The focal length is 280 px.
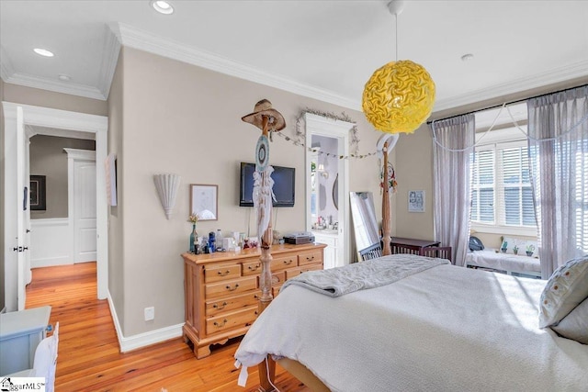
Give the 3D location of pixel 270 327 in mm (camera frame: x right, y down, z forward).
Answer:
(-140, 784, 1681)

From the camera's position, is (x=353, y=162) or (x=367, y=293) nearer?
(x=367, y=293)

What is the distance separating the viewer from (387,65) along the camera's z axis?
6.69 ft

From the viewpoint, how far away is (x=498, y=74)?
3.43 m

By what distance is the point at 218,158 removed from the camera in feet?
9.98

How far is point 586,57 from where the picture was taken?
3025 millimetres

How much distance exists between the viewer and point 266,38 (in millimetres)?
2645

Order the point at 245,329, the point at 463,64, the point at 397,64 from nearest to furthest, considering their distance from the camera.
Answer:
1. the point at 397,64
2. the point at 245,329
3. the point at 463,64

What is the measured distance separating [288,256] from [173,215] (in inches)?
48.6

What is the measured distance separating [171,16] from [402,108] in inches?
79.3

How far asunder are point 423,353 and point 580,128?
3.60 m

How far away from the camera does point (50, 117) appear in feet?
11.1

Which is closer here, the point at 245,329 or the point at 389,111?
the point at 389,111

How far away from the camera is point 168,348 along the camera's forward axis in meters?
2.57

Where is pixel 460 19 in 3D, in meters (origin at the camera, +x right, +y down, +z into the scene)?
(1.41, -1.49, 2.38)

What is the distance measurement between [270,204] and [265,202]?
0.04 m

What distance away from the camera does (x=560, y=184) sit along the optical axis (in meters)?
3.21

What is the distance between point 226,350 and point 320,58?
10.0 feet

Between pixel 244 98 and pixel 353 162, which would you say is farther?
pixel 353 162

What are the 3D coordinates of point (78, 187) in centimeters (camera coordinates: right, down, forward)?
(-460, -18, 602)

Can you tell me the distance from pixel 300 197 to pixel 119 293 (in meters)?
2.25

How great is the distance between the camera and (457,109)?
4.23 m

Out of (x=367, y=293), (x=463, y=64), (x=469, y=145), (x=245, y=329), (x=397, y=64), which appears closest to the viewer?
(x=367, y=293)
